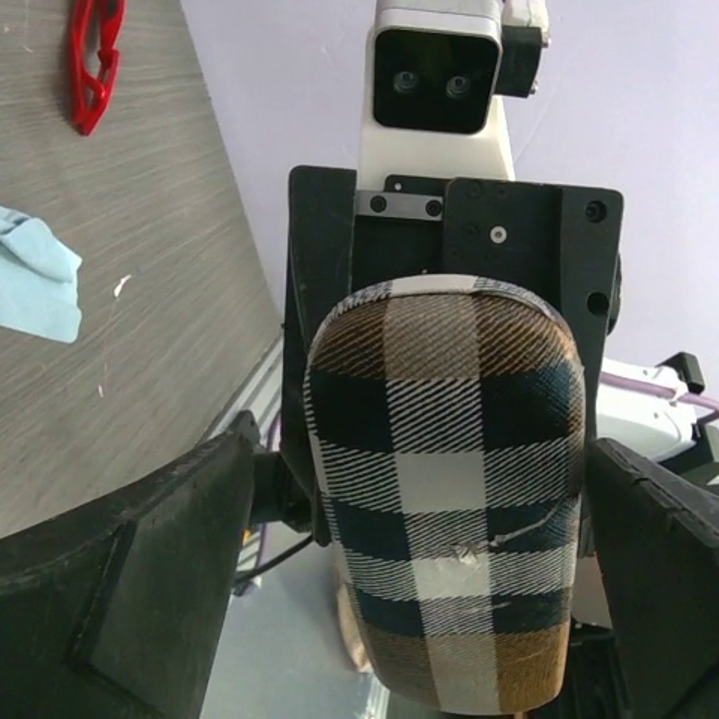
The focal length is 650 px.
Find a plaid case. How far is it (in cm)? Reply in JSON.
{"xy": [442, 382], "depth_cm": 12.5}
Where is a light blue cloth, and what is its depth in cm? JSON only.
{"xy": [0, 253], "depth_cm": 37.1}
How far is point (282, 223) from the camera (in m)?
0.77
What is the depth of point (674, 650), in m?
0.09
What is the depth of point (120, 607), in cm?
8.3
